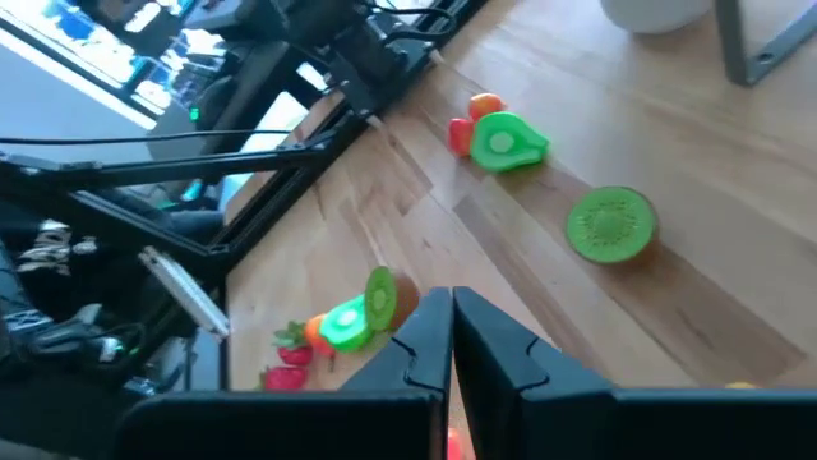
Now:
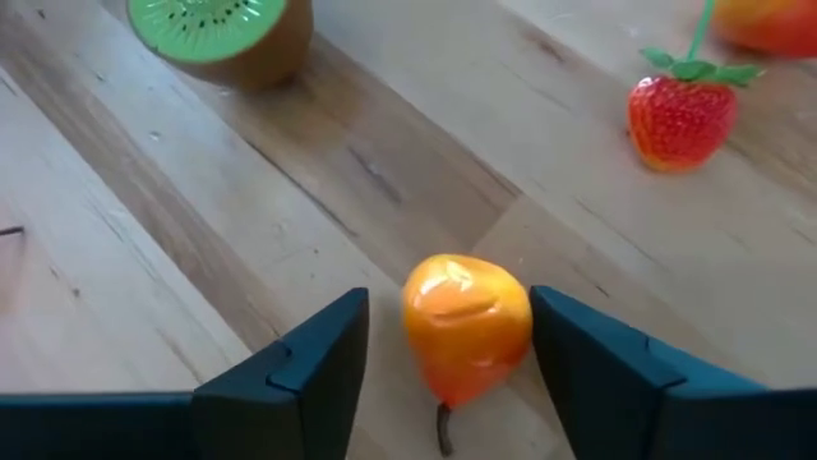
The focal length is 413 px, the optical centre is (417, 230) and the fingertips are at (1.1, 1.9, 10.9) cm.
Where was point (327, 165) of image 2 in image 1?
[661, 317]
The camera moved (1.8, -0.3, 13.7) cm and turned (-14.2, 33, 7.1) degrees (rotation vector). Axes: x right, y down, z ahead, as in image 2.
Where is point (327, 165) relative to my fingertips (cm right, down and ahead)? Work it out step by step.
Match in image 1: (661, 317)
Lens distortion: small
With the camera's turn undone = (661, 317) rotated by (14.2, -33, -7.1) degrees = (399, 194)
Parallax in x = 399 − 327 = 72 px
Pixels from centre = 399 − 417 = -18 px
Depth = (focal length × move right − pixels from centre × move ahead) ÷ parallax = (413 × 1.8 − (-18) × 13.7) ÷ 72 = (743.4 − (-246.6)) ÷ 72 = 990 ÷ 72 = 13.8 cm
Right of the camera = (x − centre x) × depth ÷ focal length = (327 − 417) × 13.8 ÷ 413 = -3.0 cm
Down from the camera = (y − centre y) × depth ÷ focal length = (165 − 230) × 13.8 ÷ 413 = -2.2 cm
From the fingertips = (right, down, depth) − fingertips = (-3.0, -2.2, 13.8) − (1.1, 1.9, 10.9) = (-4.1, -4.1, 2.9) cm
Between the fingers? no
